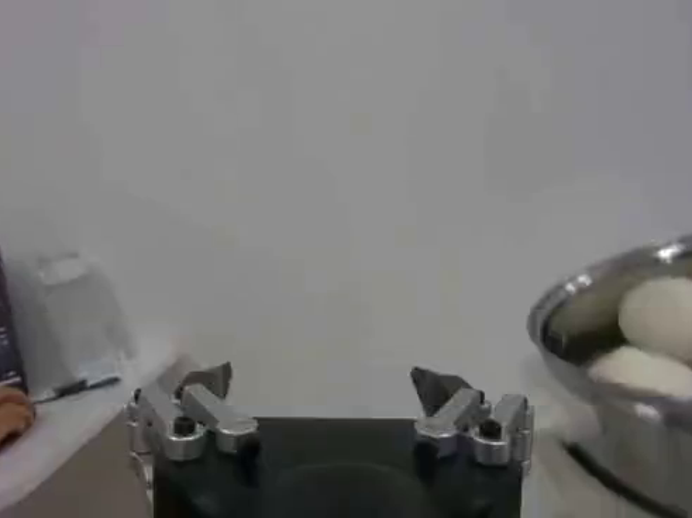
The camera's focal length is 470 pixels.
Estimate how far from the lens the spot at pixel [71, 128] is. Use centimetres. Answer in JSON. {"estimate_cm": 68}
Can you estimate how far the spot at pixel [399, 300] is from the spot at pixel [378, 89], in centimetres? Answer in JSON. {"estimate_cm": 29}
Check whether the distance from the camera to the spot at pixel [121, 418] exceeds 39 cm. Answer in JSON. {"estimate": true}
